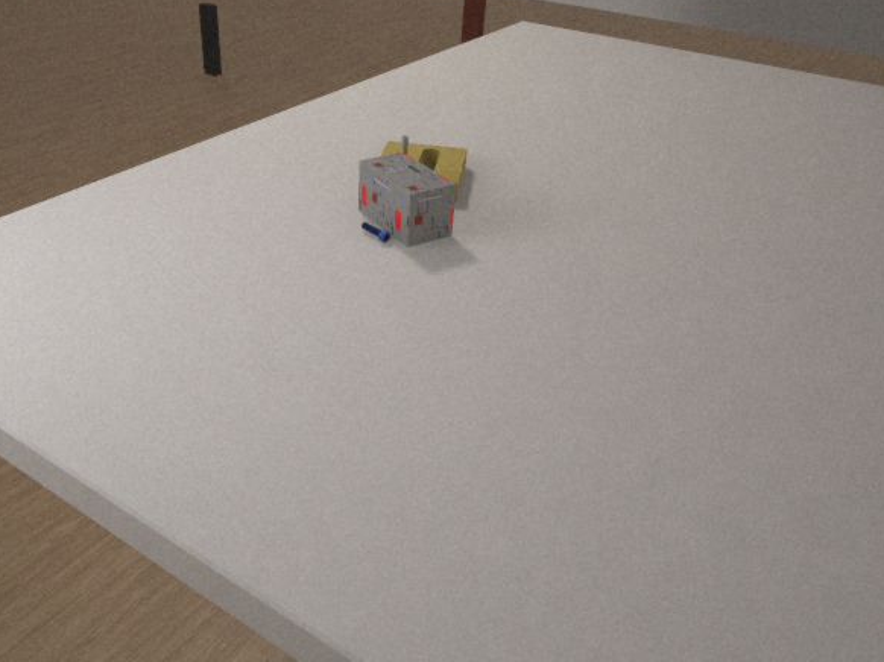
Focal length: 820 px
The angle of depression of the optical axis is 34 deg.
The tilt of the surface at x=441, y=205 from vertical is 0 deg.
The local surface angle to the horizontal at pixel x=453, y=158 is 0 deg.
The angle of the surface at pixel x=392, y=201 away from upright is 0 deg.
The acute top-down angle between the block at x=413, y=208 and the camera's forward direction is 38 deg.
